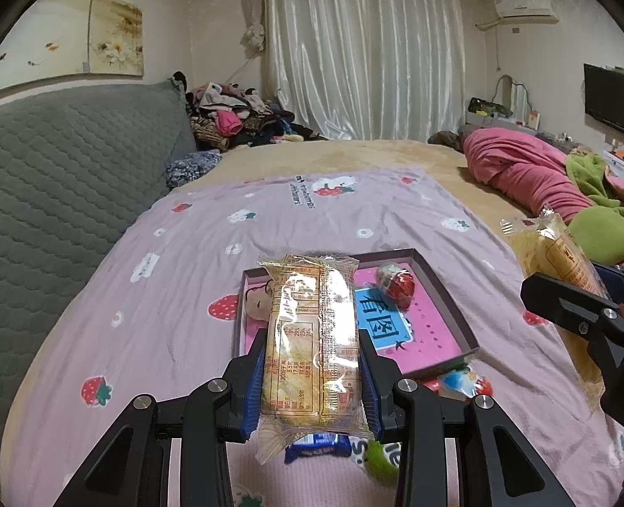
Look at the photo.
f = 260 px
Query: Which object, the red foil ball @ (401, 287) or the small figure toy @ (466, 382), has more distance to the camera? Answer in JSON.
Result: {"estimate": "red foil ball"}
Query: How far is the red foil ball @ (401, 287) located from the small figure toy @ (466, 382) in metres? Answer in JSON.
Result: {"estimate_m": 0.166}
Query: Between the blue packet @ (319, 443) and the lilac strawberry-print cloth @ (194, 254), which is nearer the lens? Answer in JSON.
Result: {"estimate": "blue packet"}
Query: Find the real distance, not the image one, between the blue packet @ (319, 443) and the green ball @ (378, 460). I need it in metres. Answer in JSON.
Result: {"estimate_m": 0.061}
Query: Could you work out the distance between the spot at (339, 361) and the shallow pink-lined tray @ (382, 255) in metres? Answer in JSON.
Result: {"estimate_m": 0.365}
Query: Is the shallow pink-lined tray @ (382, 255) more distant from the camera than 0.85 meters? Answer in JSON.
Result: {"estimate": false}
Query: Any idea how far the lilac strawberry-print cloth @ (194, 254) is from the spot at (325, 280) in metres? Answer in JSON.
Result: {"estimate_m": 0.462}
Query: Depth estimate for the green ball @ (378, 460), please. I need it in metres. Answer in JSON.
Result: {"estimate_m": 0.181}
